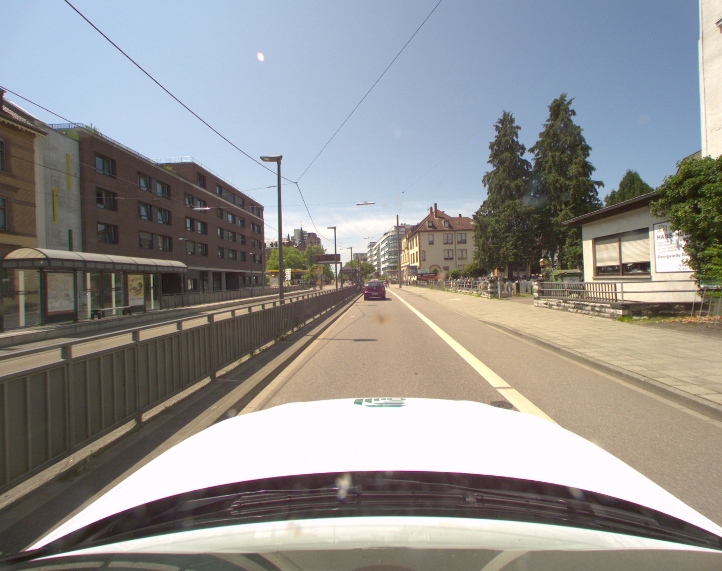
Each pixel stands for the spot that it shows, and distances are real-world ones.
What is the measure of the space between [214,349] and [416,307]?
43.7ft

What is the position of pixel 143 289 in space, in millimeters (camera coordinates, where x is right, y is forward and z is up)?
(-12523, 19073, -236)

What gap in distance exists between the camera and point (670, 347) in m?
5.55

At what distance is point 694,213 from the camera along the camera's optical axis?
313 inches

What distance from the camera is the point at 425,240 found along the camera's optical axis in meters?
66.4

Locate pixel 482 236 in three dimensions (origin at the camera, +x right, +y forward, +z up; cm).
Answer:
(1097, 2811, 434)

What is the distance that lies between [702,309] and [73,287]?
2271 centimetres

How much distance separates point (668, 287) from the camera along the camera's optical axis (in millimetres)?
9019

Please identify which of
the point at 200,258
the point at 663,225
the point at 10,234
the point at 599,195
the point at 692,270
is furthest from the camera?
the point at 200,258

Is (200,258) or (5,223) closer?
(5,223)

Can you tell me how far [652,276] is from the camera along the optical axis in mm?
9535

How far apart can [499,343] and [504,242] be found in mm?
20781

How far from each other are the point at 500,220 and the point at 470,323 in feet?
64.6

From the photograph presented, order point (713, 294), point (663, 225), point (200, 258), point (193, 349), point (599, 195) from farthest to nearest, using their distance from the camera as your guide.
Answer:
point (200, 258), point (599, 195), point (663, 225), point (713, 294), point (193, 349)

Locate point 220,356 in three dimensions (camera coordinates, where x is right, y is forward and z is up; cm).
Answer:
(-215, 503, -107)

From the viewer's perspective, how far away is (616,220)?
35.8ft

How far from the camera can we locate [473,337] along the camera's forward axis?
7846mm

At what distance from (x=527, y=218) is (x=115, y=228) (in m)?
36.1

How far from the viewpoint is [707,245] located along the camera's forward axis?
744cm

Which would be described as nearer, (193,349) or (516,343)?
(193,349)

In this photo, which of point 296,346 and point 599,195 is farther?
point 599,195

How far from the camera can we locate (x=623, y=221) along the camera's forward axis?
10610 millimetres

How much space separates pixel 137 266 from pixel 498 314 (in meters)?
16.9
